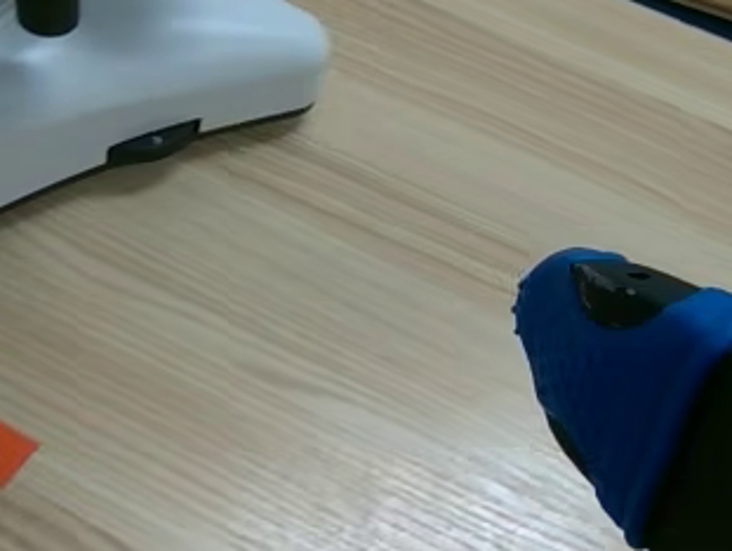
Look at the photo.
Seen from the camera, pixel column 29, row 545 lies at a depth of 282 mm.
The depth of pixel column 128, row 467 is 306 mm.
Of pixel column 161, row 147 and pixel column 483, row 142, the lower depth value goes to pixel column 161, row 147.
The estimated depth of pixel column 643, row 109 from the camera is 483 mm.
